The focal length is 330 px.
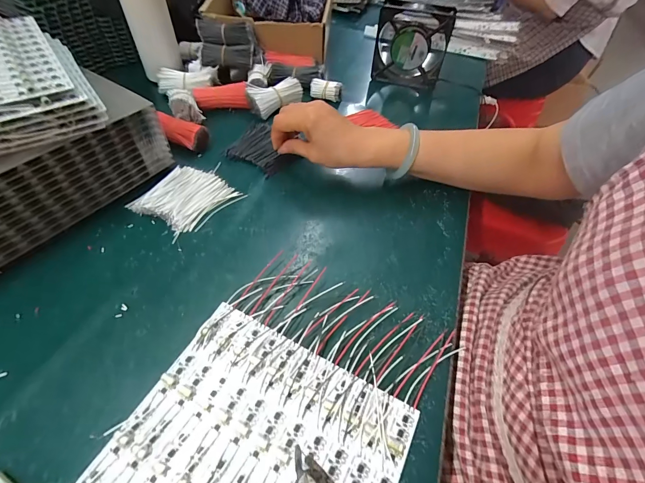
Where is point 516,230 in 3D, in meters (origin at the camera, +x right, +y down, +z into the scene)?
(0.437, -0.024, 0.734)

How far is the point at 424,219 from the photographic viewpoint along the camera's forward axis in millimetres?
397

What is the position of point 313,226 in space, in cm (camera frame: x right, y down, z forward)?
(-1.1, -1.8, 39.0)

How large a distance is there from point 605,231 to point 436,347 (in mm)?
157

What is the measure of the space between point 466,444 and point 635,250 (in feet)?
0.687

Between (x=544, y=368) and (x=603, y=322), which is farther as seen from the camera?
(x=544, y=368)

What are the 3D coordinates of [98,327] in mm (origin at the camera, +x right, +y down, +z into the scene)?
(-202, 78, 295)

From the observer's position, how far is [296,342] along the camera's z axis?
293 mm

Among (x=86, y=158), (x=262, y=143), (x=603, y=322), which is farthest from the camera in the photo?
(x=262, y=143)

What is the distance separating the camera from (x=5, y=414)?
248 millimetres

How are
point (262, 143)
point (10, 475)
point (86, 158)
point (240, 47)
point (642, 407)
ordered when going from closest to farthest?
point (642, 407) → point (10, 475) → point (86, 158) → point (262, 143) → point (240, 47)

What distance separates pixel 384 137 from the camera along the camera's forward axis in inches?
15.47

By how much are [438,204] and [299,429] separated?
30.1cm

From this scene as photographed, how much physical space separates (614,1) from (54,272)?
1377 mm

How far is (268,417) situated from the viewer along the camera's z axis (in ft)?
0.838

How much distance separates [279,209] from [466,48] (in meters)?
0.572

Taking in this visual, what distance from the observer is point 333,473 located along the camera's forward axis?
0.770 ft

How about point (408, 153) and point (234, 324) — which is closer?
point (234, 324)

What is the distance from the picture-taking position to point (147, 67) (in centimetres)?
54.7

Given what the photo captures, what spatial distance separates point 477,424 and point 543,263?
0.229 meters

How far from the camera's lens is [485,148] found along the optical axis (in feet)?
1.266

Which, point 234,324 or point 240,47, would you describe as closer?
point 234,324

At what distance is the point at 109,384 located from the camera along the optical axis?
0.874ft
